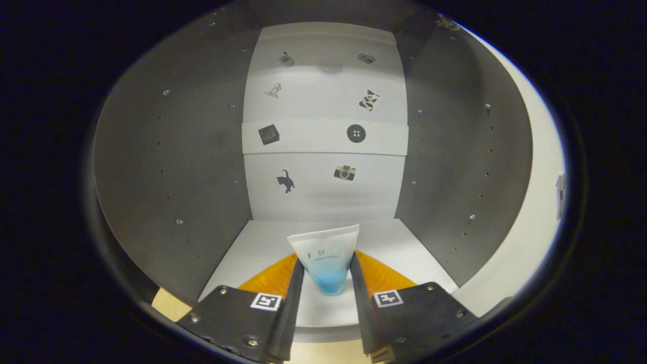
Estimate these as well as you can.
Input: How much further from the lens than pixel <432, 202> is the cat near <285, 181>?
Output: 91 millimeters
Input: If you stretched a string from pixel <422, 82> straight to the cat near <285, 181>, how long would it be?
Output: 360 millimeters
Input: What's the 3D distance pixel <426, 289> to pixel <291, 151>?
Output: 316 millimeters
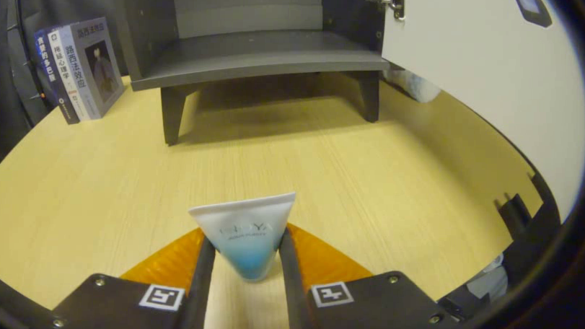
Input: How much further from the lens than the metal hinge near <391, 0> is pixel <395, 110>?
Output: 197 millimeters
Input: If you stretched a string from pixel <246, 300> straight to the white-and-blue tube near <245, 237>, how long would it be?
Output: 108 millimeters
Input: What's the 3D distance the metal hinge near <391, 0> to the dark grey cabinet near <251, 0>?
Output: 332 millimeters
